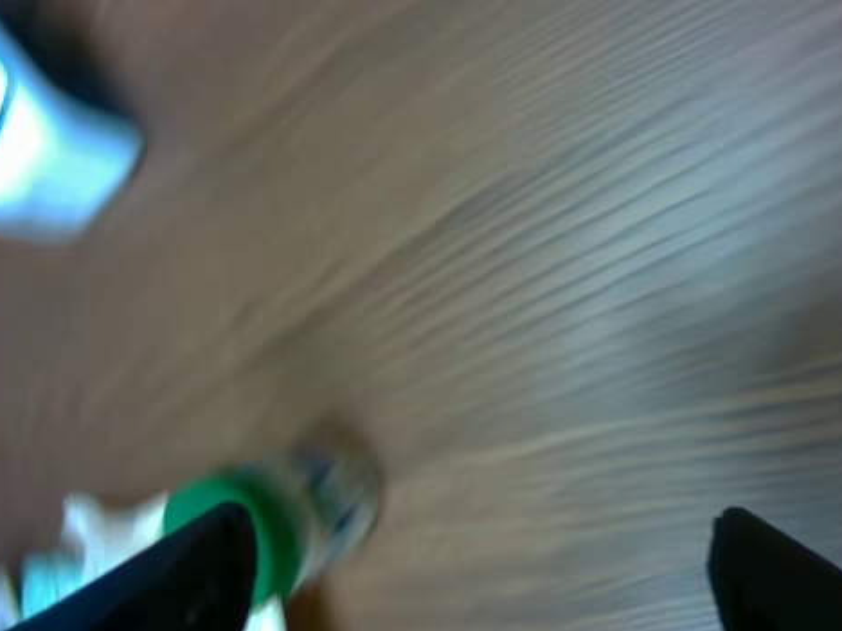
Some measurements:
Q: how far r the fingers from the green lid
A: 7.6 inches
